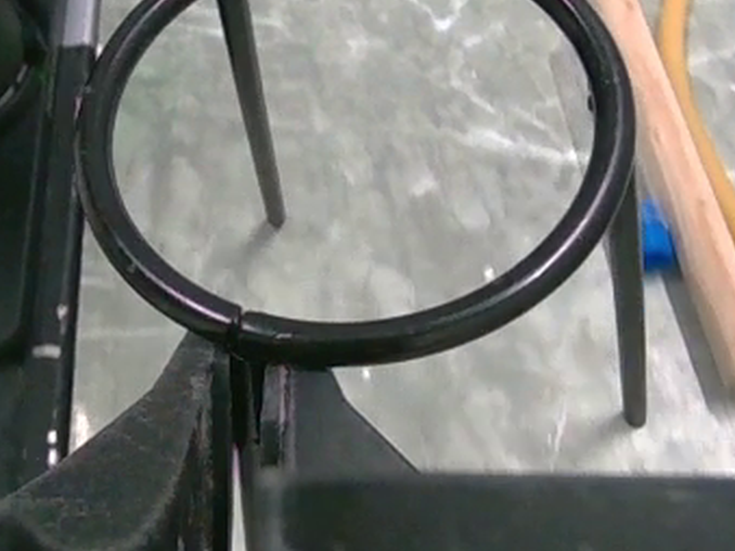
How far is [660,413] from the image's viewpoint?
243mm

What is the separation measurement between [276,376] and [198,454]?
1.02 inches

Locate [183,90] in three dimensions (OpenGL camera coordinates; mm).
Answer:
(-61, 61, -304)

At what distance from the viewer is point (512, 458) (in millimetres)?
240

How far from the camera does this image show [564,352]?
0.827ft

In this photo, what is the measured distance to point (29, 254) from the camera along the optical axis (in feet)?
0.877

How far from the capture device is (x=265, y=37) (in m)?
0.312

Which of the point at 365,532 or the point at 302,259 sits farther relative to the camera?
the point at 302,259

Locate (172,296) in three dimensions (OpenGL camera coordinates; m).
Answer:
(-0.026, -0.003, -0.125)

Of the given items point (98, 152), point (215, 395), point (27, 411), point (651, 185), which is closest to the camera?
point (215, 395)

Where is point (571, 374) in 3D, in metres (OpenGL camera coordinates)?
(0.052, -0.025, -0.249)

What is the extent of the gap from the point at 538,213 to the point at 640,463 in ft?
0.245

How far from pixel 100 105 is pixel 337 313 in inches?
5.19

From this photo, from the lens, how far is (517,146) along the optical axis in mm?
284

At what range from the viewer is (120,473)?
0.277ft

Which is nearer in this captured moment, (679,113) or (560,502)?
(560,502)

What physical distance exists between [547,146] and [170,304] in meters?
0.182

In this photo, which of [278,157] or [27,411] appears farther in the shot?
[278,157]

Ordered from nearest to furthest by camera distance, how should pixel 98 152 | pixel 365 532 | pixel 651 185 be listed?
pixel 365 532, pixel 98 152, pixel 651 185

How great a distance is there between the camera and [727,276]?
24.7 centimetres

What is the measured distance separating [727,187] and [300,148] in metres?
0.124

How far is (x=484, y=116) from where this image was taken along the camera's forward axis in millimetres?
291

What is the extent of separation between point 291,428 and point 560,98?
21.6 cm
